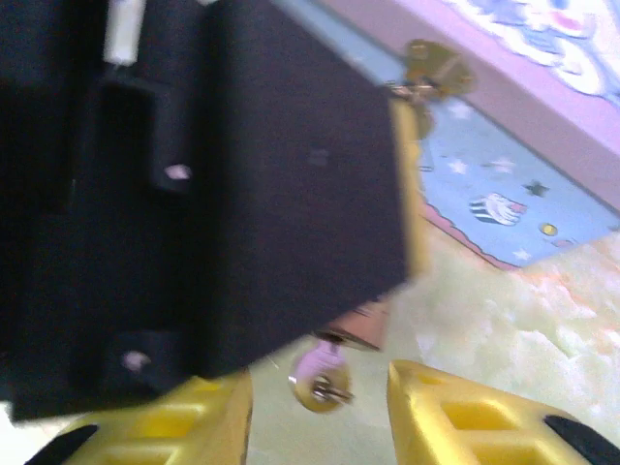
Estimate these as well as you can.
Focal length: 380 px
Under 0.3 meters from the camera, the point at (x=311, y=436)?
Yes.
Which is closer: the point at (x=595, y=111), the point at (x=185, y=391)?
The point at (x=185, y=391).
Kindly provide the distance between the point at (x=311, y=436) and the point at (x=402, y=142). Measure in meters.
Approx. 0.106 meters.
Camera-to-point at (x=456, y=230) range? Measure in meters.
Approx. 0.167 meters.
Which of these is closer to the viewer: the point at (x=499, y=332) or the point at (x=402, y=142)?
The point at (x=402, y=142).
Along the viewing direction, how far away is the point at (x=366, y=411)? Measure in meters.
Approx. 0.136 meters.
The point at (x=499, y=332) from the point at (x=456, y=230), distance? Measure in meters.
Approx. 0.047 meters.
